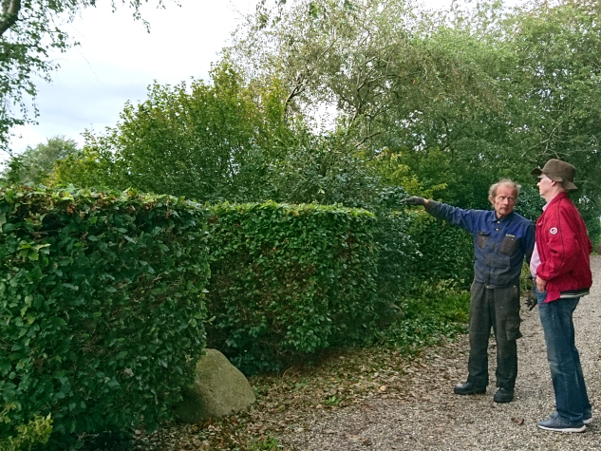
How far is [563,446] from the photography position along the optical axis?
4.38 metres

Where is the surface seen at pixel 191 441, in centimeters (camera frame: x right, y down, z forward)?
(-81, 160, 483)

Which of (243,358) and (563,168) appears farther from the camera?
(243,358)

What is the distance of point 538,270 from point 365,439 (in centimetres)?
182

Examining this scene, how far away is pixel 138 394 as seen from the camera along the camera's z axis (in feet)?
13.9

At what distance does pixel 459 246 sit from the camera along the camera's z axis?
445 inches

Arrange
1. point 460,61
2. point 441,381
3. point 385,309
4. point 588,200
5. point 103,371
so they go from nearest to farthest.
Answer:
point 103,371 → point 441,381 → point 385,309 → point 460,61 → point 588,200

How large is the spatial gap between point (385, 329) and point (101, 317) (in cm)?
504

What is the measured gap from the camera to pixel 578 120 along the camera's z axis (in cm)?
2208

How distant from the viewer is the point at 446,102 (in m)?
17.3

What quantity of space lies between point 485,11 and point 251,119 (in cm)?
1398

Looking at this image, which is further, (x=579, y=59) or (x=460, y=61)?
(x=579, y=59)

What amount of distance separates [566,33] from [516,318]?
19.3 meters

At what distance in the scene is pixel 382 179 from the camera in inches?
390

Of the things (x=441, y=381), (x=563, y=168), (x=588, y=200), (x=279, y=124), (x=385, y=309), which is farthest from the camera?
(x=588, y=200)

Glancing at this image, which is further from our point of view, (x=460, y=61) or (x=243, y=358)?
(x=460, y=61)

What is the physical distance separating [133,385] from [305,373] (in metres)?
2.89

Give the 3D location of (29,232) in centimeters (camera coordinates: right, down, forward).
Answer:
(-146, 3, 355)

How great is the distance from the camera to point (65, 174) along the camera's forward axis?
42.3ft

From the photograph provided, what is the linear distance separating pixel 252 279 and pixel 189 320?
6.62ft

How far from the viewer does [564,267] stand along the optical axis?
4488 millimetres

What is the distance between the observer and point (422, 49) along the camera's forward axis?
17223 mm

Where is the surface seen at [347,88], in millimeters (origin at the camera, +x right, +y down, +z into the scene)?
(1386, -3976, 18345)
